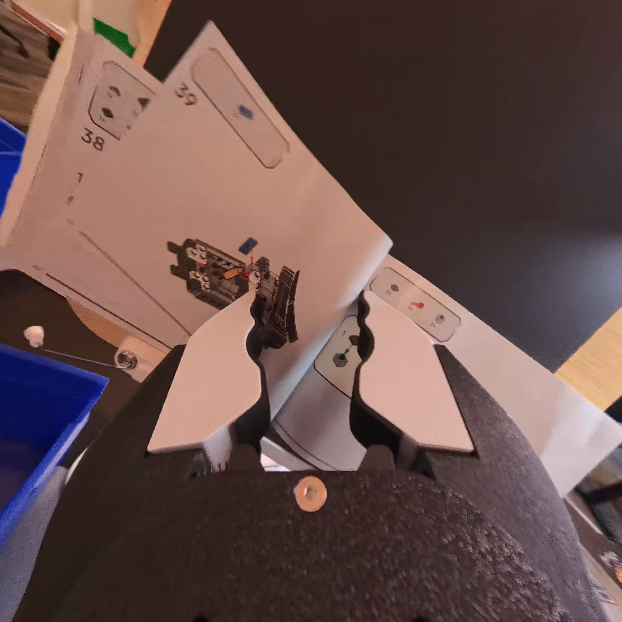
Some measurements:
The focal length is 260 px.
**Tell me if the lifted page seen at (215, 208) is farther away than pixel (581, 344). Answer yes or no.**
no

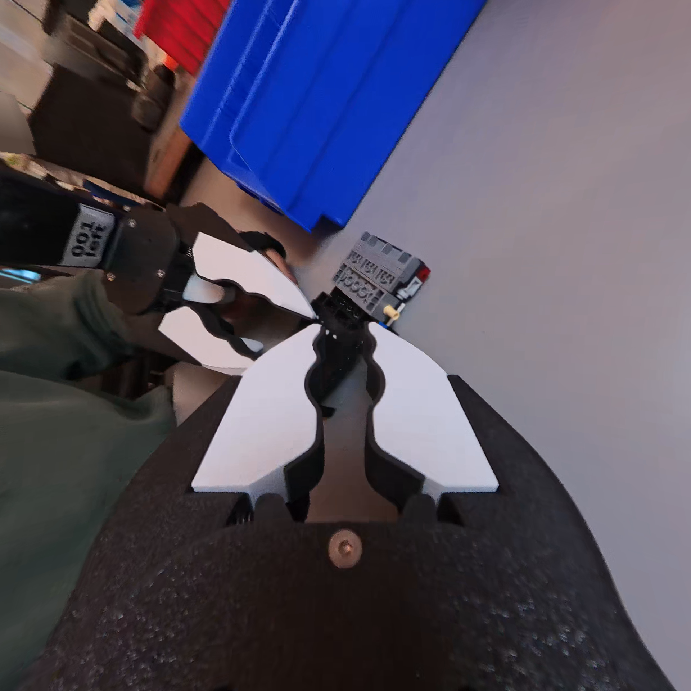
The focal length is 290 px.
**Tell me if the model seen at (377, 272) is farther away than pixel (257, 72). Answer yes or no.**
no

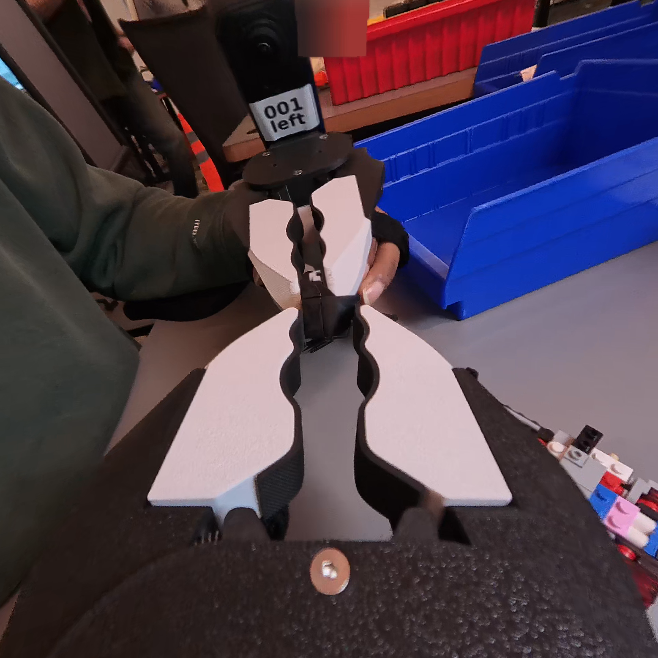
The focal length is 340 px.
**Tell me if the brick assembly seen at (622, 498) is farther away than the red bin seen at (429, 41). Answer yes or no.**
no

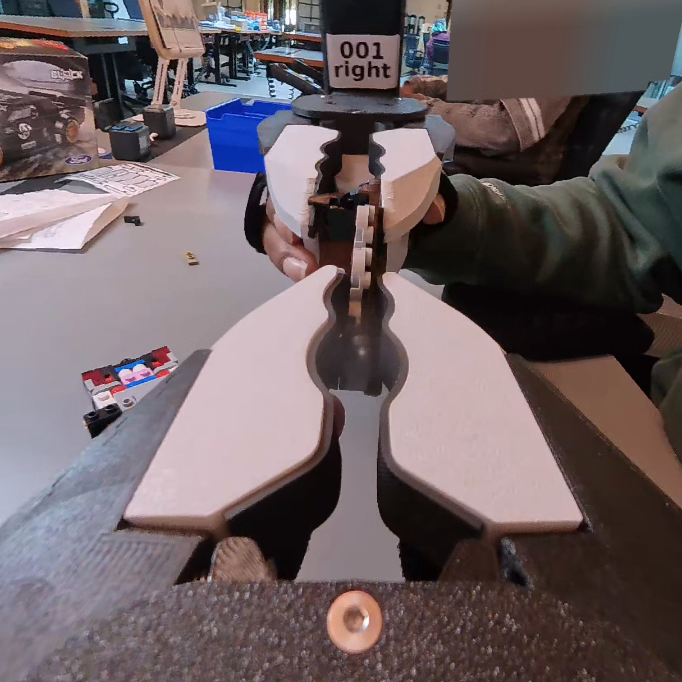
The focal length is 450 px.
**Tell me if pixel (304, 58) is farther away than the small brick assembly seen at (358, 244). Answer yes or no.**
yes

